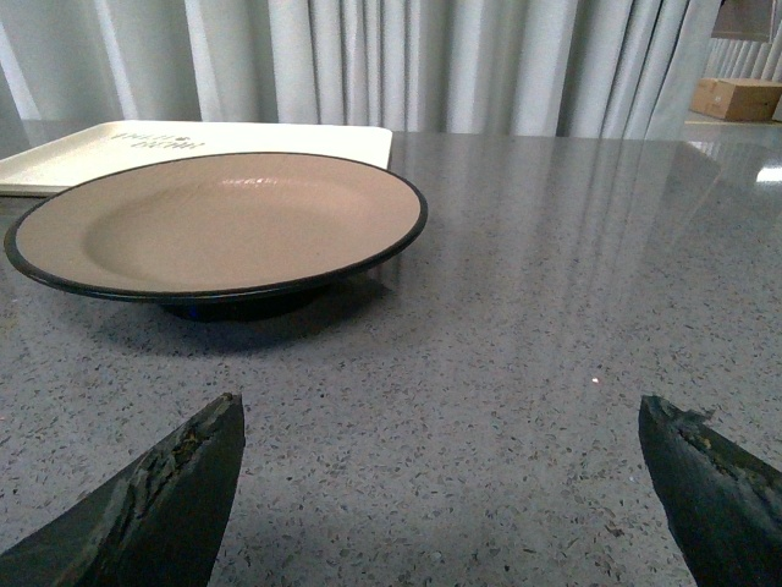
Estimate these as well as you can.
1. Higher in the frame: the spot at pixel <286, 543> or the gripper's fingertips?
The gripper's fingertips.
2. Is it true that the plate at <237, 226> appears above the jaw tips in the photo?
Yes.
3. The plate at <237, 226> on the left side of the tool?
Yes.
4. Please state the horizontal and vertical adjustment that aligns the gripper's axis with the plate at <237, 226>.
Left: 11.2 centimetres and down: 5.1 centimetres.
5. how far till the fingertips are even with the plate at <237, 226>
23.0 centimetres.
